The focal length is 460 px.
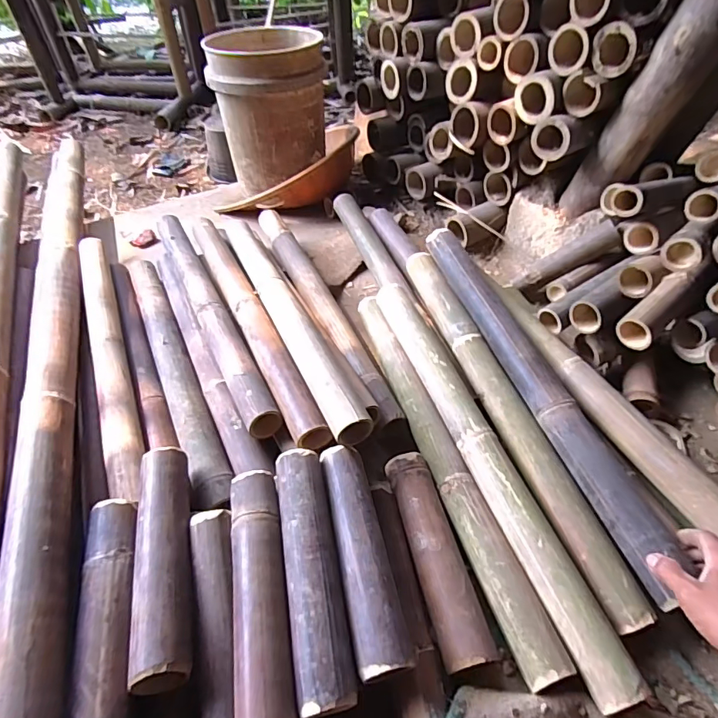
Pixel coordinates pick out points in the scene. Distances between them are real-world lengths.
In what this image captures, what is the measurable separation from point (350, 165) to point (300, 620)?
115.6 centimetres

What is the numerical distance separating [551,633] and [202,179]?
189.7 centimetres

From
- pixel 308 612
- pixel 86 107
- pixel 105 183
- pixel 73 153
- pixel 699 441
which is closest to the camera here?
pixel 308 612

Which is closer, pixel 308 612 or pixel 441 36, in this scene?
pixel 308 612

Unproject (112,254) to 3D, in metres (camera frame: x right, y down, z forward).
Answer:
(-0.613, -0.259, 1.134)

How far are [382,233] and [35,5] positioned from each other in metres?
2.208

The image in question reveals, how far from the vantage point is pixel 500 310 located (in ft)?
2.452

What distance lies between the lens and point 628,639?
51.2 centimetres

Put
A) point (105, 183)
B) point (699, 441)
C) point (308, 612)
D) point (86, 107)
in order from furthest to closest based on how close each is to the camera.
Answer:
1. point (86, 107)
2. point (105, 183)
3. point (699, 441)
4. point (308, 612)

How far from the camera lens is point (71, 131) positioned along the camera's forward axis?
2119 millimetres

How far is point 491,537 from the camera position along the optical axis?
57.0cm

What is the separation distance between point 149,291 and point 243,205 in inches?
15.98

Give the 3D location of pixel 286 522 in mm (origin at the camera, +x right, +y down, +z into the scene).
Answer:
(-86, 193, 539)

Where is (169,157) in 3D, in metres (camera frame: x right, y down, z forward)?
(-0.813, -0.863, 1.956)

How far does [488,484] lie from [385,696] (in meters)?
0.269

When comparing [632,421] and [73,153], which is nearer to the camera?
[632,421]

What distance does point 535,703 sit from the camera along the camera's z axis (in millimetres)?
470

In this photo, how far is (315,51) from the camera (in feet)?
3.608

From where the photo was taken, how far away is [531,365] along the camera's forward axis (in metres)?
0.685

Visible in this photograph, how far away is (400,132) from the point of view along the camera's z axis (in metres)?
1.202

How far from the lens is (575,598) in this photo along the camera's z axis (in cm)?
50.9

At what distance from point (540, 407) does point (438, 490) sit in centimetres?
18.9

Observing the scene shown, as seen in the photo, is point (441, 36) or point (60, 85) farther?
point (60, 85)
